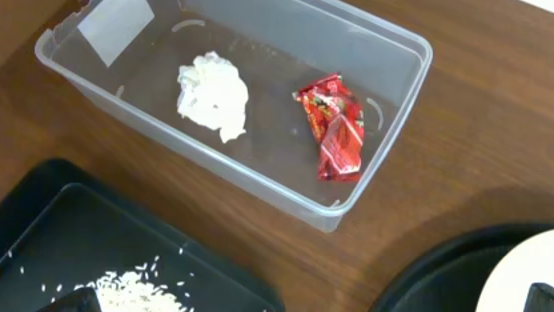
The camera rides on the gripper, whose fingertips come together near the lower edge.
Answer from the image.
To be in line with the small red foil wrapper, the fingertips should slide 1.4 cm to the right.
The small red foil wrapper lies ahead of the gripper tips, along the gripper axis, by 33.4 cm.
